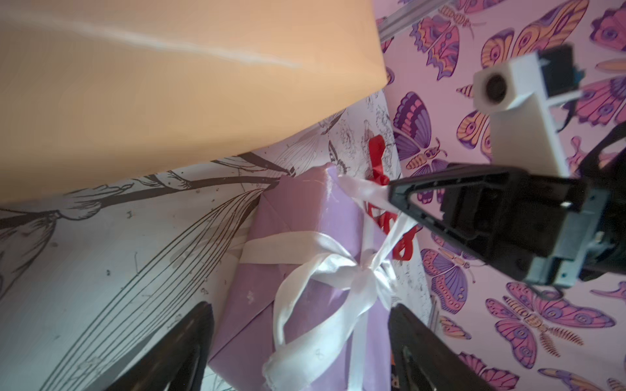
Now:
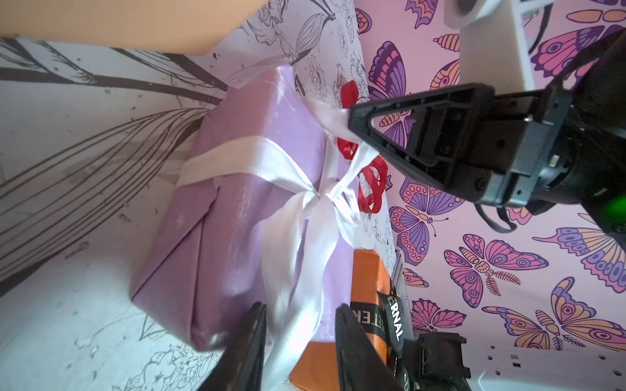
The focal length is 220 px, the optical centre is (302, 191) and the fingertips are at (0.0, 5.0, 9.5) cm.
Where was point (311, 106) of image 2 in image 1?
[352, 185]
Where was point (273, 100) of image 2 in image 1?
[324, 198]
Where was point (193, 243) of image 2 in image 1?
[266, 323]
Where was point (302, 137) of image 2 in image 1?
[345, 222]
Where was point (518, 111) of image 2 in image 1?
[555, 197]
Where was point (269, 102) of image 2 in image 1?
[321, 200]
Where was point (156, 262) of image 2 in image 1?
[230, 332]
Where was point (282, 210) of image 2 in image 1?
[334, 292]
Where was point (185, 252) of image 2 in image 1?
[258, 329]
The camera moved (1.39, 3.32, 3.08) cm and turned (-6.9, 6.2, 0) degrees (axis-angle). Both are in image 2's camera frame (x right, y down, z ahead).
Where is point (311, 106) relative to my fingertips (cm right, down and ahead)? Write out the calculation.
Match in image 1: (352, 185)
Lens distortion: small, but non-square pixels can throw off triangulation
Depth by eye ≈ 15.3 cm
Right of the camera ≈ 0.6 cm
Down from the camera ≈ -5.6 cm
From the fingertips = (right, down, depth) − fingertips = (0.6, -5.6, 15.3) − (0.0, 5.0, 9.5) = (0.6, -10.6, 5.8) cm
Between the fingers? no
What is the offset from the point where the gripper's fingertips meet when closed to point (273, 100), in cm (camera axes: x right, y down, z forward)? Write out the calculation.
Match in image 1: (324, 198)
Lens distortion: small, but non-square pixels can throw off triangulation
Depth by eye ≈ 12.2 cm
Right of the camera ≈ -1.6 cm
Down from the camera ≈ -4.7 cm
From the fingertips = (right, down, depth) − fingertips = (-1.6, -4.7, 12.2) − (0.0, 5.0, 9.5) = (-1.6, -9.7, 2.7) cm
Between the fingers? no
